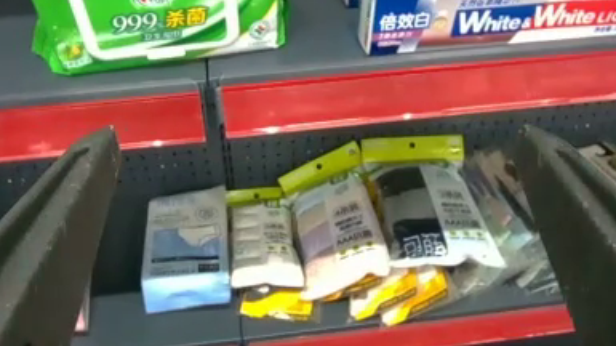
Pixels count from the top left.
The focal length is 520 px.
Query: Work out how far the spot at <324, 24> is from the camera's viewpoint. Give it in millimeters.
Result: 481 millimeters
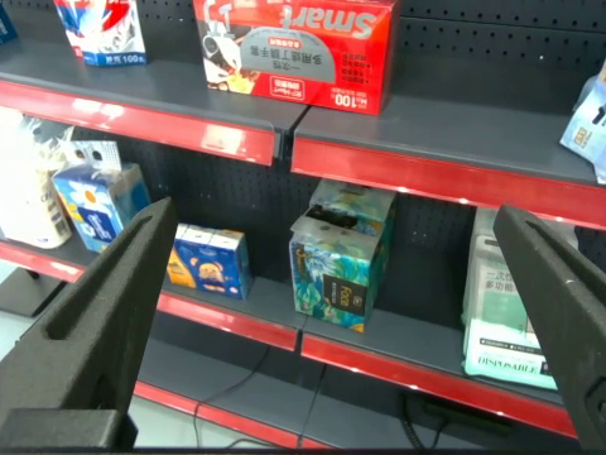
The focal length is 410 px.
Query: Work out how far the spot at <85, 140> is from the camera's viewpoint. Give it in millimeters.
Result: 728 millimeters
